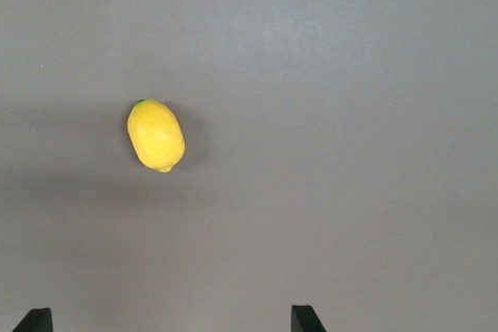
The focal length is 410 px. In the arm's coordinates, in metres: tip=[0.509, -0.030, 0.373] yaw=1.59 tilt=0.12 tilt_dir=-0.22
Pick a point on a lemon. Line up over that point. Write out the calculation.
Lemon: pixel (152, 127)
Where the gripper would land: (196, 145)
Error right in the image ~ -0.048 m
Error up in the image ~ 0.031 m
Image right, in the arm's axes = (cos(yaw), sin(yaw)) = (cos(1.59), sin(1.59)) = (-0.019, 1.000)
Image up, in the arm's axes = (-sin(yaw), cos(yaw)) = (-1.000, -0.019)
Move = error right * image right + error up * image up = -0.048 * (-0.019, 1.000) + 0.031 * (-1.000, -0.019) = (-0.030, -0.049) m
New position = tip + move = (0.509, -0.030) + (-0.030, -0.049) = (0.479, -0.079) m
Length of the move = sqrt((-0.030)**2 + (-0.049)**2) = 0.057 m
Lined up before the move (within 0.02 m)? 0.057 >= 0.02, so no
